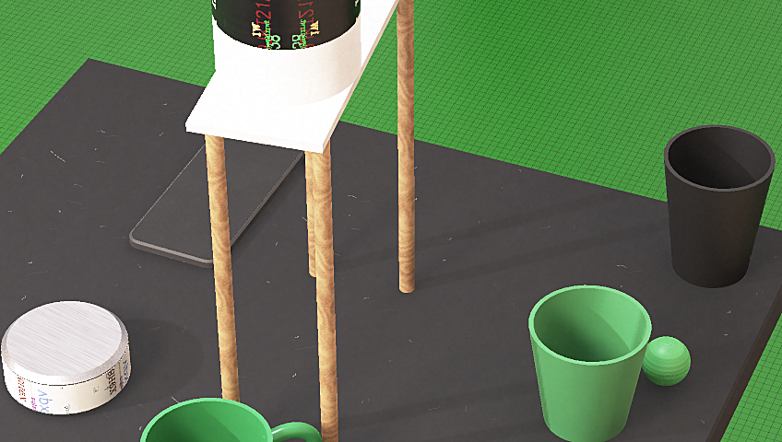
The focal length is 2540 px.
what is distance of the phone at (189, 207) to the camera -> 1.86 metres
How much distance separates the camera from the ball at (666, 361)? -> 1.69 metres
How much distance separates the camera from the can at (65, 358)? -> 1.69 metres
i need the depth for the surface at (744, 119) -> 3.37 metres
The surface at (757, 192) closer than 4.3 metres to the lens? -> yes
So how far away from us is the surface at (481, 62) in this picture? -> 3.47 metres
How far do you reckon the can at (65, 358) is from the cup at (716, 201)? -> 0.45 metres
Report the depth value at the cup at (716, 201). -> 1.73 metres
